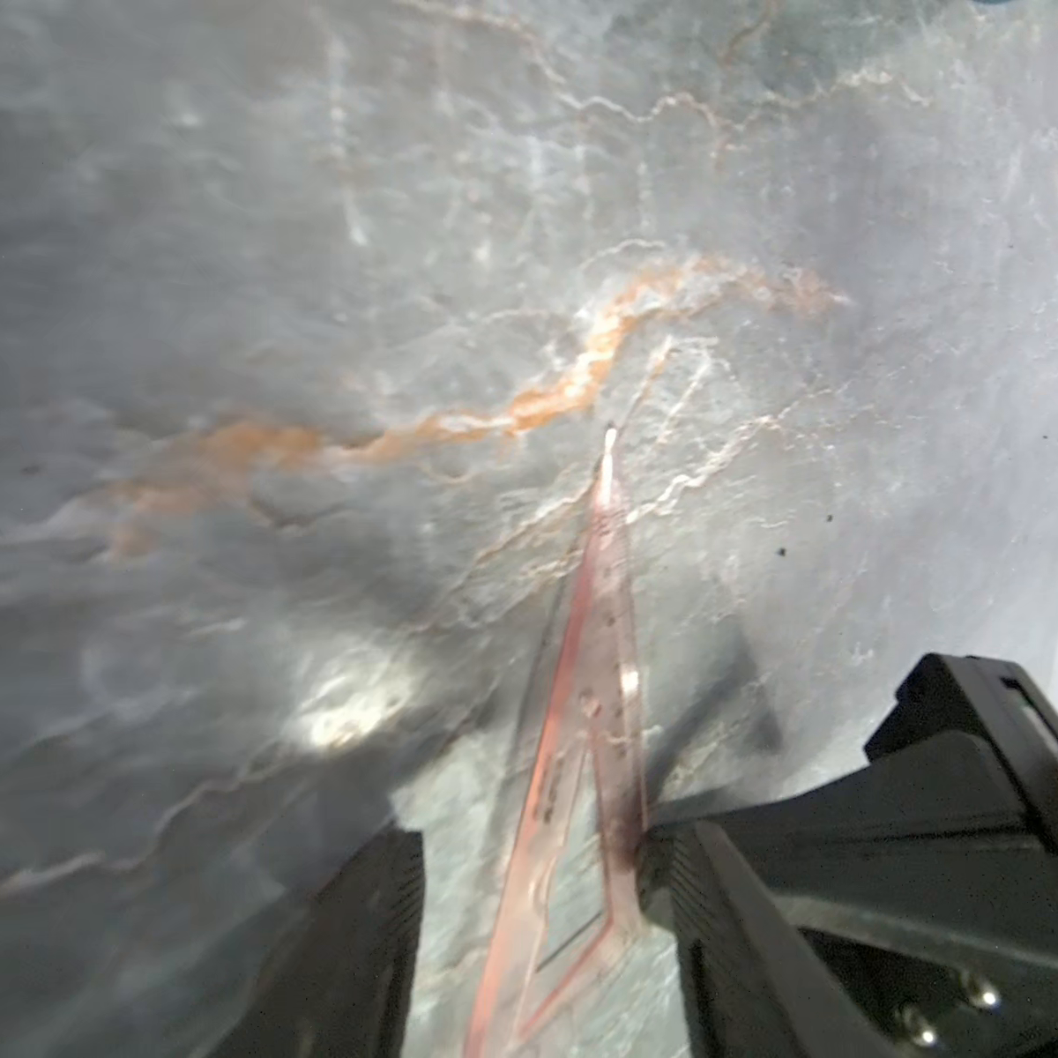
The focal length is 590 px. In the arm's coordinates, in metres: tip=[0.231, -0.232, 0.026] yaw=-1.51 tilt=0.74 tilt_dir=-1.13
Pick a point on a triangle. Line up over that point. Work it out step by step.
Triangle: at (582, 734)
Spot straight below the gripper: (477, 807)
Gap right in the image ≈ 0.025 m
Gap up in the image ≈ 0.004 m
Image right, in the arm's axes = (cos(yaw), sin(yaw)) = (cos(-1.51), sin(-1.51)) = (0.061, -0.998)
Image up, in the arm's axes = (-sin(yaw), cos(yaw)) = (0.998, 0.061)
Move = gap right × image right + gap up × image up = 0.025 × (0.061, -0.998) + 0.004 × (0.998, 0.061) = (0.006, -0.025) m
Goal = tip + move = (0.231, -0.232) + (0.006, -0.025) = (0.237, -0.257) m
Distance to move = √(0.006² + (-0.025)²) = 0.026 m
Lined up to begin with (within 0.02 m)? 0.026 ≥ 0.02, so no
